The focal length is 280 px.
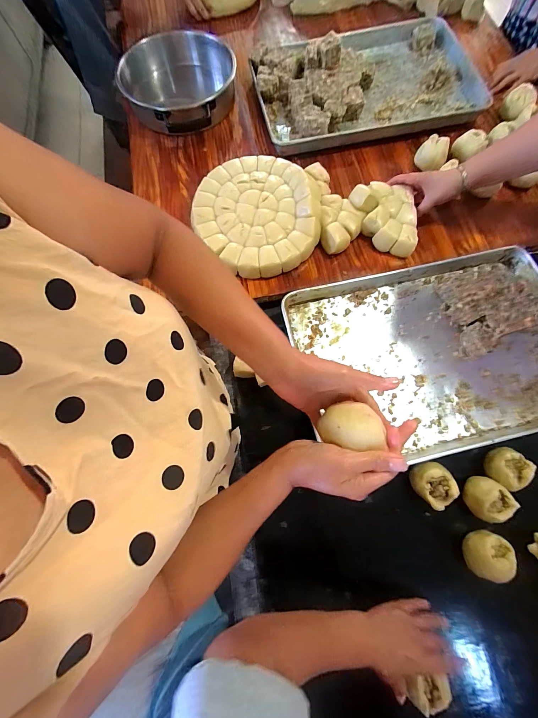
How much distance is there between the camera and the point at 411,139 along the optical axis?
2.563ft

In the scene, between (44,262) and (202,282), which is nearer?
(44,262)

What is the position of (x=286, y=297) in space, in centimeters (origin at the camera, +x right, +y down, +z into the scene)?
(3.9, -13.9, 62.5)

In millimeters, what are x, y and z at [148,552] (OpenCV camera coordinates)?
(-84, 134, 194)

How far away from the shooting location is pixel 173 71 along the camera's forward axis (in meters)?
0.89

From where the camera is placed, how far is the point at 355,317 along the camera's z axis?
0.66m

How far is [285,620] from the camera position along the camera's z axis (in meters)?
0.38

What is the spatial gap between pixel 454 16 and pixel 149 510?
160.0cm

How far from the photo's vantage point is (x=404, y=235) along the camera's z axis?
0.64 m

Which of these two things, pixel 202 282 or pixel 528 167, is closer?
pixel 202 282

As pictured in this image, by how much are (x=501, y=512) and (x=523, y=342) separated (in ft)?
1.25

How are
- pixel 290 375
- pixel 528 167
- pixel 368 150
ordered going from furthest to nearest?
pixel 368 150 > pixel 528 167 > pixel 290 375

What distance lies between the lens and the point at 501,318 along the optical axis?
60.1cm

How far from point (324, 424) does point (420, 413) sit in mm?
385

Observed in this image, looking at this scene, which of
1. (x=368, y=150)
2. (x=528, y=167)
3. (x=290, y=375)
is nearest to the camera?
(x=290, y=375)

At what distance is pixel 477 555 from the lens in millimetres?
497

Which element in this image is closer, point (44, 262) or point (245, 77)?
point (44, 262)

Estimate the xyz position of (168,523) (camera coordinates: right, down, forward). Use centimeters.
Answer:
(-7.7, 12.6, 21.5)

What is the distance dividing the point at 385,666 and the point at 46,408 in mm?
565

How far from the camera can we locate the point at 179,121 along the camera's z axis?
2.429 feet

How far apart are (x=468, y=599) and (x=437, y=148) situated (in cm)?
99.8

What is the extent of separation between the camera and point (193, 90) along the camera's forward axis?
0.94 metres

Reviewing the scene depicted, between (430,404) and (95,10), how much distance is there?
1.50m
